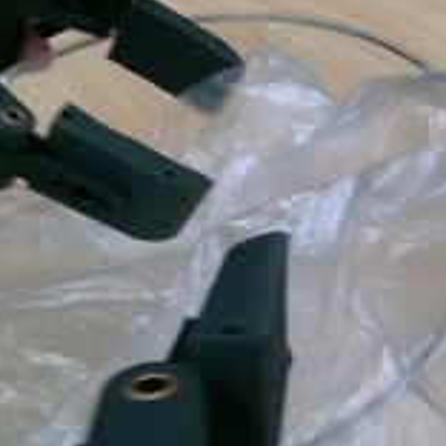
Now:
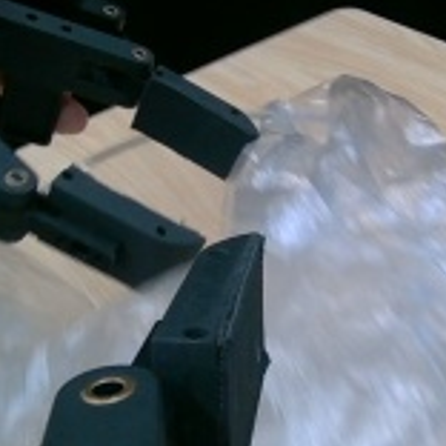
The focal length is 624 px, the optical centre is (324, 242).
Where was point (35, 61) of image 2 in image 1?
moved
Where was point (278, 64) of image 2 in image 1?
out of view
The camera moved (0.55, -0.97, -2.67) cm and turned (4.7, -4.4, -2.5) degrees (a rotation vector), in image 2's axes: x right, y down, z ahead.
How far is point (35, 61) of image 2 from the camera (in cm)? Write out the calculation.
In image 1: it moved, so can't triangulate
Depth ≈ 19.4 cm
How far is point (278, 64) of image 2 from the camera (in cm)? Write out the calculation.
In image 1: out of view, so can't triangulate
Depth ≈ 61.2 cm
